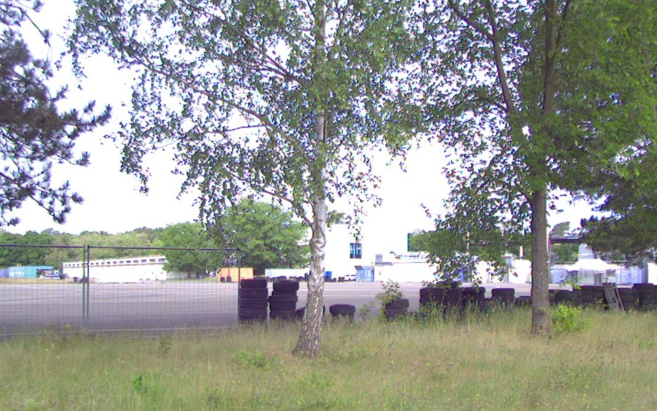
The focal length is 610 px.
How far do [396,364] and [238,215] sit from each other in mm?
3792

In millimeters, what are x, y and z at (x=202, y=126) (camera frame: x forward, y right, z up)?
(9830, -2057, 1230)

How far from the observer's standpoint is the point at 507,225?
13.4m

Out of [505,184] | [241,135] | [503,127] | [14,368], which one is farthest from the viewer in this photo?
[505,184]

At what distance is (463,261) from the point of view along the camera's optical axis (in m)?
15.8

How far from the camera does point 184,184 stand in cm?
993

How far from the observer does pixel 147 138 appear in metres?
8.91

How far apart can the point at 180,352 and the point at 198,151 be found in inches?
128

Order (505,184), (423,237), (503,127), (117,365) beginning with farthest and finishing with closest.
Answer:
(423,237), (505,184), (503,127), (117,365)

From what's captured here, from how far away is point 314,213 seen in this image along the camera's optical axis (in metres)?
9.34

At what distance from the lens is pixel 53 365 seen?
6.81 metres

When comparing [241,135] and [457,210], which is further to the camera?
[457,210]

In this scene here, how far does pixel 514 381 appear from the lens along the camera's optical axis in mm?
6817

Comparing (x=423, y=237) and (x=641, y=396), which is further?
(x=423, y=237)

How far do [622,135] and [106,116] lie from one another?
9.14 meters

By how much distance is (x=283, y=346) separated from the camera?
946 cm

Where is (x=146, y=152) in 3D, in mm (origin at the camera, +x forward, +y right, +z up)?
(9866, -3004, 842)

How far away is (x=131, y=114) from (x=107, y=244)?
5246 millimetres

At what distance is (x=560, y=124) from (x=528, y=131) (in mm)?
1230

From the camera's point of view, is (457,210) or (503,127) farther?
(457,210)

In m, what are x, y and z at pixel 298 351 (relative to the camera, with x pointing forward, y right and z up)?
(8.82, -0.44, -2.07)

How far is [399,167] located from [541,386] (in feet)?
23.9

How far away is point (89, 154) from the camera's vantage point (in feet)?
31.2
